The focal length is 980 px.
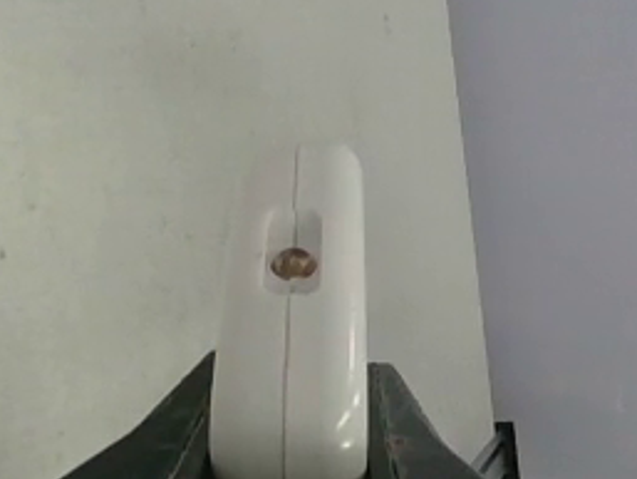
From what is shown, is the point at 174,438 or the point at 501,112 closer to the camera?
the point at 174,438

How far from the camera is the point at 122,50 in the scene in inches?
13.26

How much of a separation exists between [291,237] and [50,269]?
0.619 feet

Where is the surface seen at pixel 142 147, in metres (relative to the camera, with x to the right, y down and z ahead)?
(-0.061, -0.032, 0.342)

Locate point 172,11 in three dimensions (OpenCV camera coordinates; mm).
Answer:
(-55, -86, 372)

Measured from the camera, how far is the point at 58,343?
11.31 inches

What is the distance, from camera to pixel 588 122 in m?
0.804

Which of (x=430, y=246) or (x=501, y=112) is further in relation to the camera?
(x=501, y=112)

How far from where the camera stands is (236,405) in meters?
0.100

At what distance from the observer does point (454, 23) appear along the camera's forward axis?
2.753 ft

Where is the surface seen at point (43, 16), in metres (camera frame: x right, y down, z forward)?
(-0.083, -0.067, 0.296)

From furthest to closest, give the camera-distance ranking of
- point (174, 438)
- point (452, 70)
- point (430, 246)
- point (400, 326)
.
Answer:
point (452, 70), point (430, 246), point (400, 326), point (174, 438)

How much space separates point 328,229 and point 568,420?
2.482 feet

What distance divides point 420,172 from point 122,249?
385mm

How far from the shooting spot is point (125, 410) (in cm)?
31.5

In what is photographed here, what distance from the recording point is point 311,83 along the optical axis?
50.0cm

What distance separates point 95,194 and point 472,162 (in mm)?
567

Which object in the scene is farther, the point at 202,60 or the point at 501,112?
the point at 501,112

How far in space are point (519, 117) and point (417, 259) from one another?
0.757ft

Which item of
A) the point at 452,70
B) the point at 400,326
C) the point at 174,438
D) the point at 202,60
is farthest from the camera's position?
the point at 452,70

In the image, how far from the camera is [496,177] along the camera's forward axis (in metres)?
0.832

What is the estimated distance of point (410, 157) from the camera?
2.177 ft

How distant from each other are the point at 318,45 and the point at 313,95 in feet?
0.106
